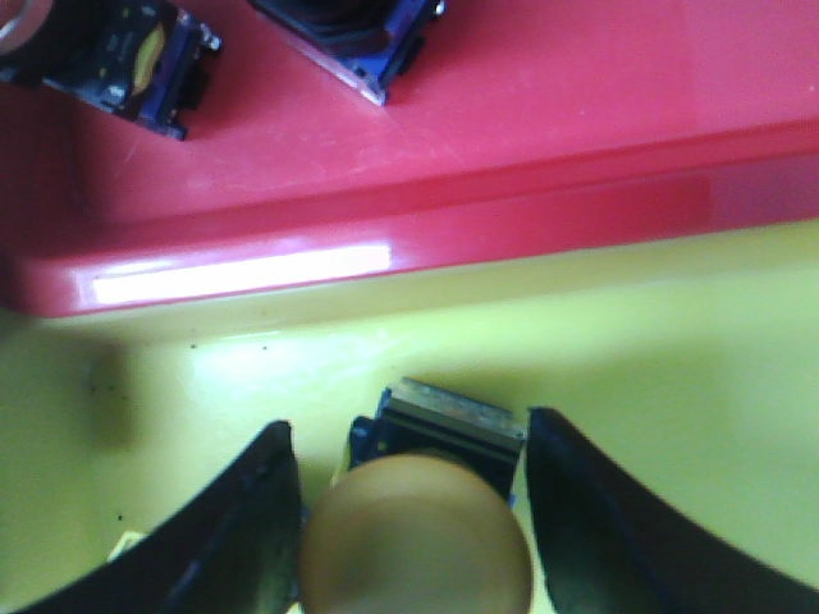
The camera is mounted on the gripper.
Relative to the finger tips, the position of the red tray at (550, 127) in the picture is higher.
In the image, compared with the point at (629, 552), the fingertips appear higher.
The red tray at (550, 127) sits 10 centimeters from the gripper's fingertips.
